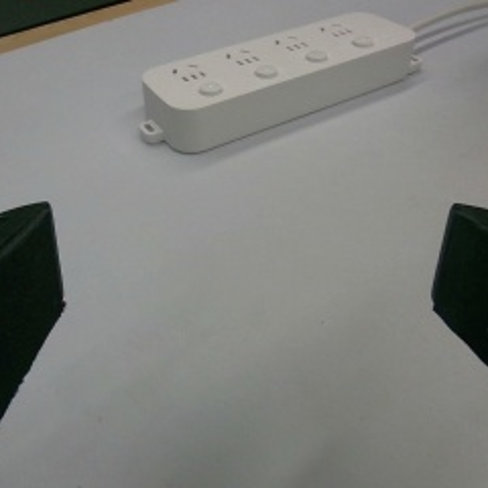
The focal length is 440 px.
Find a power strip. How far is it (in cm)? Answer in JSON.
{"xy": [234, 90], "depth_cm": 27.7}
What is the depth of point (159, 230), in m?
0.238
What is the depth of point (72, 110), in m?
0.332
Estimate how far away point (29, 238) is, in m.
0.084
